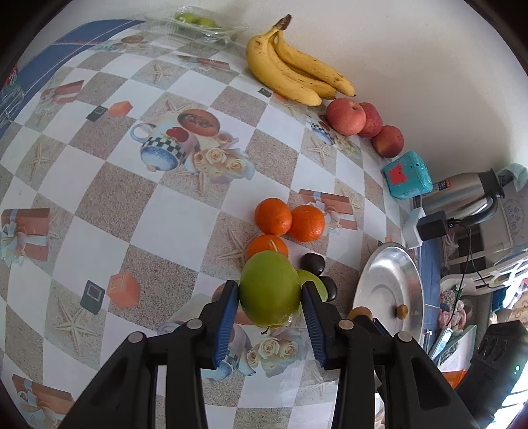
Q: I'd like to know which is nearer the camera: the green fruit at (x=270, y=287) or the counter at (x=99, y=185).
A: The green fruit, I think.
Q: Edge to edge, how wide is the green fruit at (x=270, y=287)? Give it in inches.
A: roughly 1.4in
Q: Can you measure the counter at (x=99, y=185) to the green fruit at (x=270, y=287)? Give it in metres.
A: They're about 0.174m apart.
